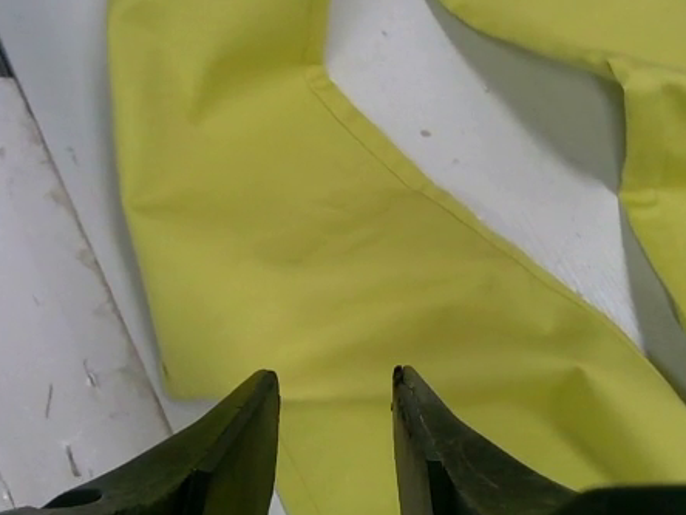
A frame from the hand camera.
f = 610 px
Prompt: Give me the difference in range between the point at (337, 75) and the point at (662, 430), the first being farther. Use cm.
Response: 7.4

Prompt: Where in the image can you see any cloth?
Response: (261, 218)

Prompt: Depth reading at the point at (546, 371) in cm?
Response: 31.4

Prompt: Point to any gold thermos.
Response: Gold thermos not found.

